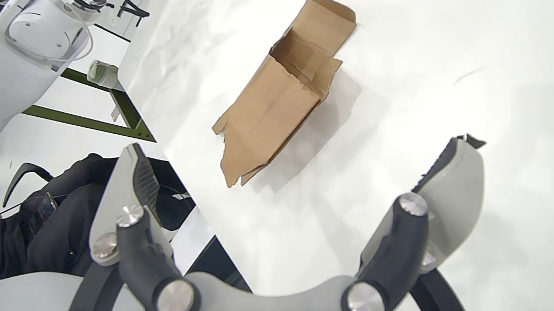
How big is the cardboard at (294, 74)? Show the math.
Physical size ≈ 23.2 cm
Endpoints: (224, 177), (343, 5)
Apparent size = sqrt((343 - 224)^2 + (177 - 5)^2) = 209 px
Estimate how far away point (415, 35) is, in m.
0.238
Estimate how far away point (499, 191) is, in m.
0.181
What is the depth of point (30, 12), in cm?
32.7
